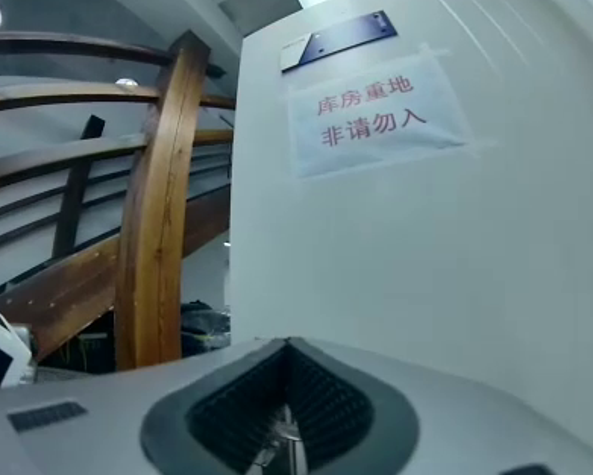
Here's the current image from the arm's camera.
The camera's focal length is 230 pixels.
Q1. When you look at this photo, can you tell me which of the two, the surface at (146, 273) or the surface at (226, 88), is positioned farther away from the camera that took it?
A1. The surface at (226, 88)

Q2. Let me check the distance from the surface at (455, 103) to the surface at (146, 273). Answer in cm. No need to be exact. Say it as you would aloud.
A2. Seventy-seven centimetres

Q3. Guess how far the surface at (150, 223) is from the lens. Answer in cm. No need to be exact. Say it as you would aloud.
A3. Fifty-seven centimetres

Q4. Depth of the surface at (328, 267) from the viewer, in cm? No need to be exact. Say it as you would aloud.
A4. Thirty-four centimetres

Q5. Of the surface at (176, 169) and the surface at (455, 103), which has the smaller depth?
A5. The surface at (455, 103)

